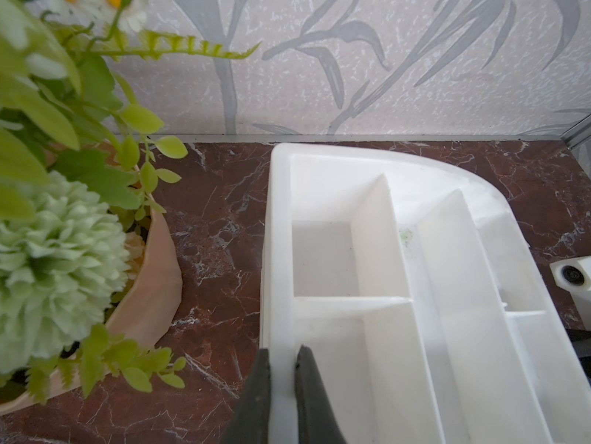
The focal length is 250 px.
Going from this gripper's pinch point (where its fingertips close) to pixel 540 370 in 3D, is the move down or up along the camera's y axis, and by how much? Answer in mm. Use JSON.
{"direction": "down", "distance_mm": 30}

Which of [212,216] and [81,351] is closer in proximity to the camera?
[81,351]

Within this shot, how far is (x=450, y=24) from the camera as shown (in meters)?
0.380

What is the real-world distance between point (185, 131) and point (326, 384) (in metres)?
0.470

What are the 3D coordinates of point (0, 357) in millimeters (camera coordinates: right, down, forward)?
(-92, 40, 74)

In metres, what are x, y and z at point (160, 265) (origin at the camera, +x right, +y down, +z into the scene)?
(-0.114, 0.034, 0.205)

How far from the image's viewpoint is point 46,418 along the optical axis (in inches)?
10.22

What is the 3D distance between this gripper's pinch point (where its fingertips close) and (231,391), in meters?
0.258

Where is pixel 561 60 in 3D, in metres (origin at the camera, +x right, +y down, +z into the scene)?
(0.474, -0.271, 0.463)

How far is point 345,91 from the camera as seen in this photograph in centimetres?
44.9

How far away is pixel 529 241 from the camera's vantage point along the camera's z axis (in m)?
0.467

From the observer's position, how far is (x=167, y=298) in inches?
9.83

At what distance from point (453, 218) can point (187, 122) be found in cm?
45.0

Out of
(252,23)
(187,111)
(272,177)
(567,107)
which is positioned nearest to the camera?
(272,177)

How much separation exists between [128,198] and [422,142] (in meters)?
0.557

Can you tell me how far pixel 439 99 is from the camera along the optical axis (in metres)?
0.495

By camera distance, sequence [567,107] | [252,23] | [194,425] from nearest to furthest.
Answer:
1. [194,425]
2. [252,23]
3. [567,107]

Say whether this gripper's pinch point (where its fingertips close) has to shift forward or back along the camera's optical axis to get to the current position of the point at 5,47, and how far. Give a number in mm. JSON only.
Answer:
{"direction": "back", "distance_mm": 31}

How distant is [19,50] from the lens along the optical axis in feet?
0.217

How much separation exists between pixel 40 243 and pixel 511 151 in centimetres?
74.9

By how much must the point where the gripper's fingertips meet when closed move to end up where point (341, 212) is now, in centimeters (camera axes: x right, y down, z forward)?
(3.3, -5.6, 6.5)

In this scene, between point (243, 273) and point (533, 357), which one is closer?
point (533, 357)

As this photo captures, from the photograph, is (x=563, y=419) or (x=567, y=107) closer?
(x=563, y=419)

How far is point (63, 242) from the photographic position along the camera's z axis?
79 millimetres

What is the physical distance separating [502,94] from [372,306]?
604mm

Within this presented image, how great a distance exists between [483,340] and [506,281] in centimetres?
5.6

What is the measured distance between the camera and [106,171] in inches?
5.07
